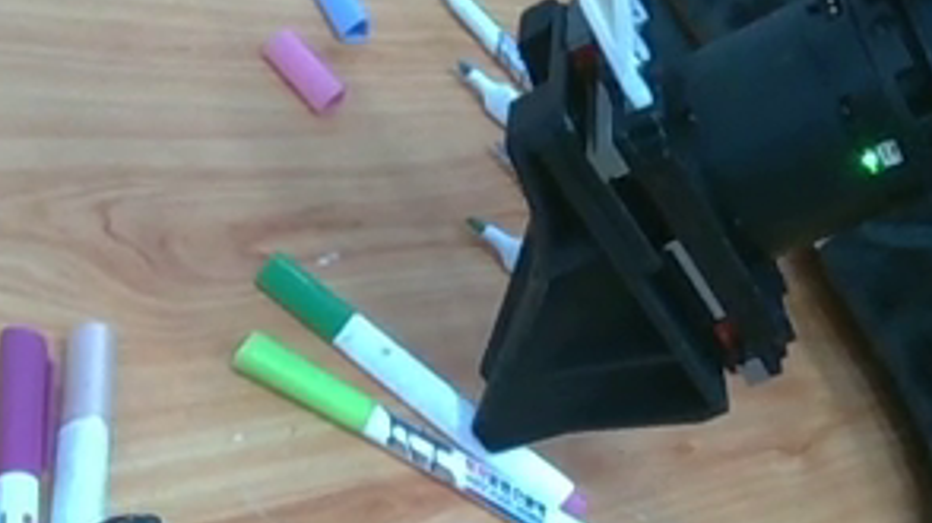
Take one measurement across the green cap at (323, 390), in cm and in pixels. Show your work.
Physical span ≈ 4.1 cm
Edges: (242, 348), (371, 416)
Apparent span = √((371 − 242)² + (416 − 348)²) = 146 px
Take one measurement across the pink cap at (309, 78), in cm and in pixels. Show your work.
Physical span ≈ 3.2 cm
Edges: (272, 37), (334, 105)
Apparent span = √((334 − 272)² + (105 − 37)²) = 92 px
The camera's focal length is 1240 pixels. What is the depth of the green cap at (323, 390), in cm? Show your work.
Depth = focal length × physical span / apparent span = 1240 × 4.1 / 146 = 34.8 cm
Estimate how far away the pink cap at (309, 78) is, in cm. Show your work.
Depth = focal length × physical span / apparent span = 1240 × 3.2 / 92 = 43.1 cm
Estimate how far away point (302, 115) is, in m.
0.428
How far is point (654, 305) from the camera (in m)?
0.316
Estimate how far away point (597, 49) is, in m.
0.286
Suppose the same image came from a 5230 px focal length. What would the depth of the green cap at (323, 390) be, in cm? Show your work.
Depth = focal length × physical span / apparent span = 5230 × 4.1 / 146 = 146.9 cm
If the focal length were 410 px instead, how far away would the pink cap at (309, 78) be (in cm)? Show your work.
Depth = focal length × physical span / apparent span = 410 × 3.2 / 92 = 14.3 cm
